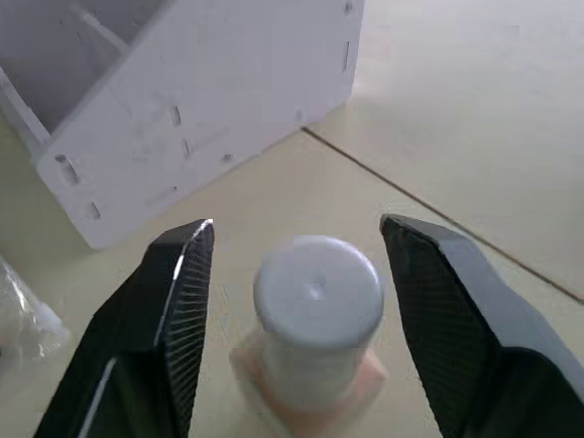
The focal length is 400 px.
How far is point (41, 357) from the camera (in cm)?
17.4
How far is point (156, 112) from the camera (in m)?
0.18
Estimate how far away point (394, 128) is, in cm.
26.3
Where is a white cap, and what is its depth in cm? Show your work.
Location: (318, 289)
Edge pixels: (254, 293), (382, 293)
Span in the image = 382 - 254 = 128 px
Actual span ≈ 2.8 cm
Depth = focal length * actual span / span in the image = 400 * 2.8 / 128 = 8.8 cm
